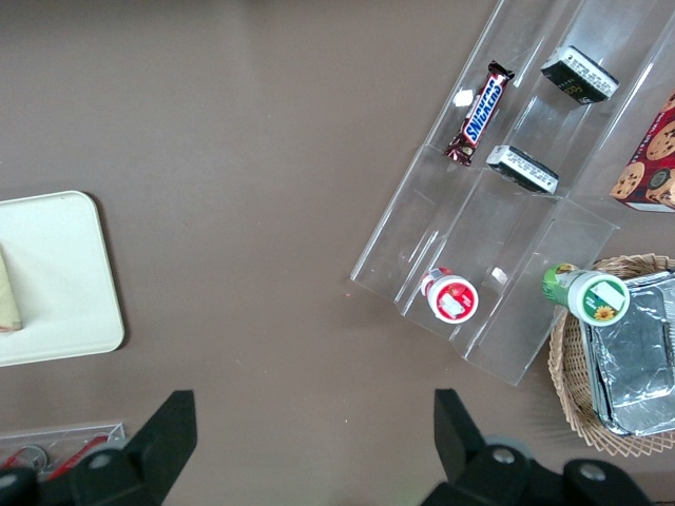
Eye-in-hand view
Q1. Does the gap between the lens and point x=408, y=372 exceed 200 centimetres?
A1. No.

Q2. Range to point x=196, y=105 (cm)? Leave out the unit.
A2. 60.1

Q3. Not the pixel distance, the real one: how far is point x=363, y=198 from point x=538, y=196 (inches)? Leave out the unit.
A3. 9.6

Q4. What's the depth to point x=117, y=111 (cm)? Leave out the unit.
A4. 60.1

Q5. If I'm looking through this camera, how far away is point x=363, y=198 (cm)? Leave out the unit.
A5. 62.0

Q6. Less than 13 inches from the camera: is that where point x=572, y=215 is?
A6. No.

